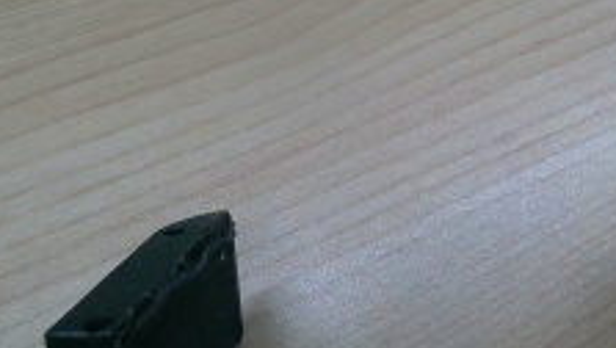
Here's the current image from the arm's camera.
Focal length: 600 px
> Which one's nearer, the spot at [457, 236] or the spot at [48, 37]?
the spot at [457, 236]
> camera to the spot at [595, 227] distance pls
around 106 mm
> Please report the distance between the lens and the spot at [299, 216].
around 116 mm
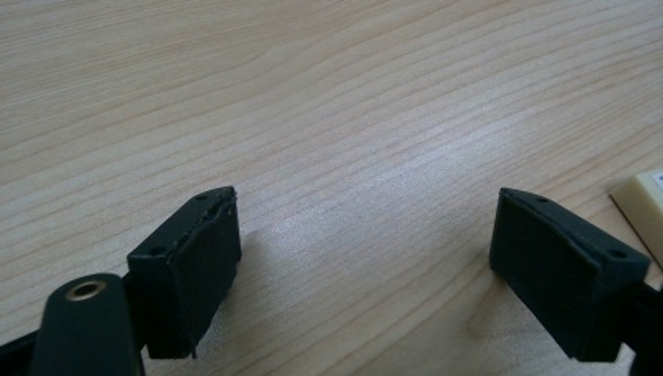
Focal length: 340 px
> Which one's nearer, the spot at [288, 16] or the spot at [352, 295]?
the spot at [352, 295]
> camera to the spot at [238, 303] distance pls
around 96 mm
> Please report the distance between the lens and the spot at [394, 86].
around 137 mm
